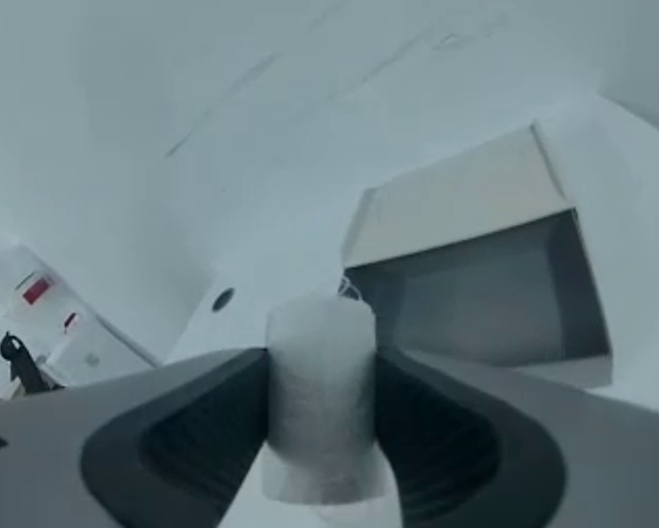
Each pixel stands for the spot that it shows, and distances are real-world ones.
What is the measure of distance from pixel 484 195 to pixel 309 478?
0.253 metres

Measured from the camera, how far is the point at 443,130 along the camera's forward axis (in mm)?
422

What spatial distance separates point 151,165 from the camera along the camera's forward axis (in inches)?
22.96

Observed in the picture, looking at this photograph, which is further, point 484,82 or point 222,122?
point 222,122

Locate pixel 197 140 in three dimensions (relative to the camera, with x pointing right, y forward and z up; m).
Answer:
(-0.247, 0.522, 0.221)

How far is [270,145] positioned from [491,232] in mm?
392

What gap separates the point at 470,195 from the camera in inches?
10.90

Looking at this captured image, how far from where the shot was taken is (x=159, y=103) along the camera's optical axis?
48.2 centimetres

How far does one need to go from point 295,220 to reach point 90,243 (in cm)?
70.4

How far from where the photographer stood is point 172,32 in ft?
1.270

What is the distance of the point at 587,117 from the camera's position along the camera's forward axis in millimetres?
317

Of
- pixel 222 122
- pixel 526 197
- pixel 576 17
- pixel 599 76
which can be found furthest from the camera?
pixel 222 122

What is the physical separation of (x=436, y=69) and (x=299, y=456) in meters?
0.444

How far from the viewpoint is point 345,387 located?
0.114 metres

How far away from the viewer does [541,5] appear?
0.863 ft

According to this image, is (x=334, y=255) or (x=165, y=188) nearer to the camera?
(x=334, y=255)

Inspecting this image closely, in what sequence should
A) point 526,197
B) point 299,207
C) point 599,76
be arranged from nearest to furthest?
1. point 526,197
2. point 599,76
3. point 299,207

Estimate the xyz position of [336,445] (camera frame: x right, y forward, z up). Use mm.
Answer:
(3, 115, -69)

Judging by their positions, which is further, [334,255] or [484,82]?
[334,255]

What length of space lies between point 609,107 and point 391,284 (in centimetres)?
37.5

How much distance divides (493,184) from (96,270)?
3.746 ft

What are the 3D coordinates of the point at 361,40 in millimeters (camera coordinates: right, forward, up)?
(46, 357, 300)

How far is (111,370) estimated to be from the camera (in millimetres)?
1168
